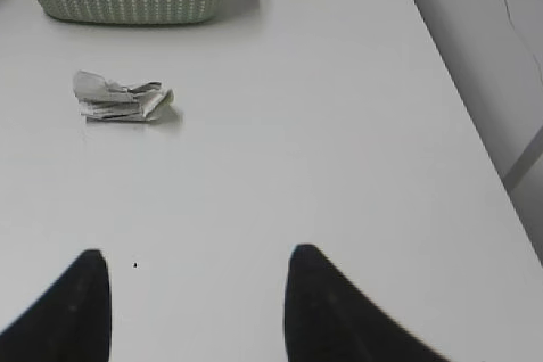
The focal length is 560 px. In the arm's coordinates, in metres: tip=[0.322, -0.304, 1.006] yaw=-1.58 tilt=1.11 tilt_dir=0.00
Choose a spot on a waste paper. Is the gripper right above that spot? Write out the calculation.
Waste paper: pixel (121, 97)
Spot straight below the gripper: below the image
Offset right in the image ≈ -0.060 m
Offset up in the image ≈ 0.263 m
Image right, in the arm's axes = (cos(yaw), sin(yaw)) = (cos(-1.58), sin(-1.58)) = (-0.009, -1.000)
Image up, in the arm's axes = (-sin(yaw), cos(yaw)) = (1.000, -0.009)
Move = offset right × image right + offset up × image up = -0.060 × (-0.009, -1.000) + 0.263 × (1.000, -0.009) = (0.264, 0.058) m
Target = tip + move = (0.322, -0.304) + (0.264, 0.058) = (0.586, -0.246) m
Distance to move = √(0.264² + 0.058²) = 0.270 m
Lined up (within 0.02 m)? 0.270 ≥ 0.02, so no
